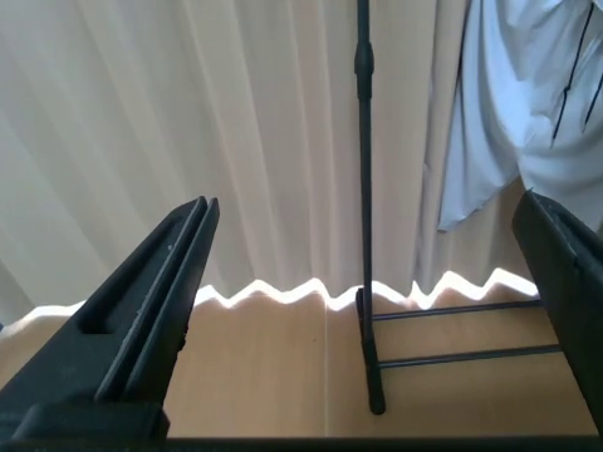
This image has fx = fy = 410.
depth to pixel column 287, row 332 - 131.3 cm.
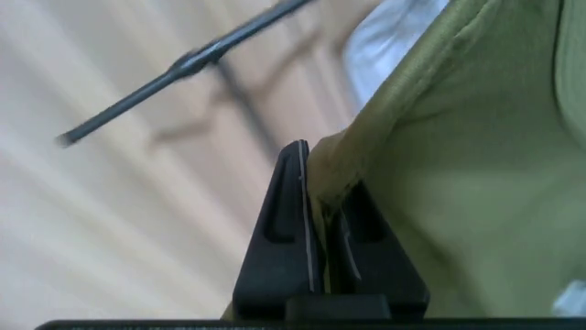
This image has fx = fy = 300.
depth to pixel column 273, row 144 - 82.6 cm.
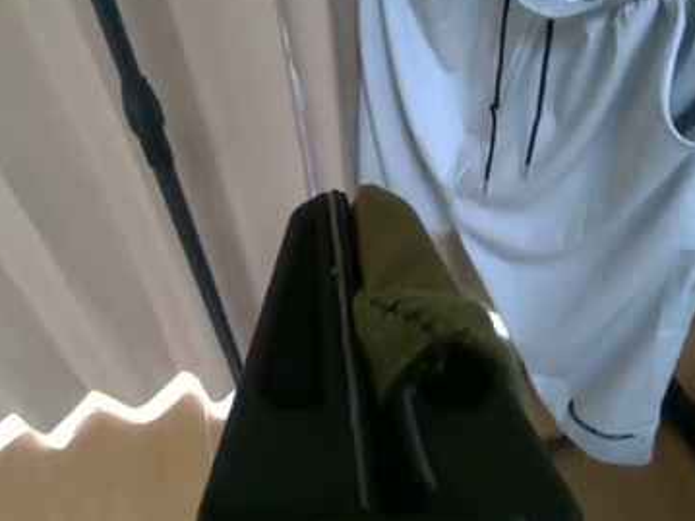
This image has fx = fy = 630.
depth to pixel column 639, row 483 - 112.5 cm.
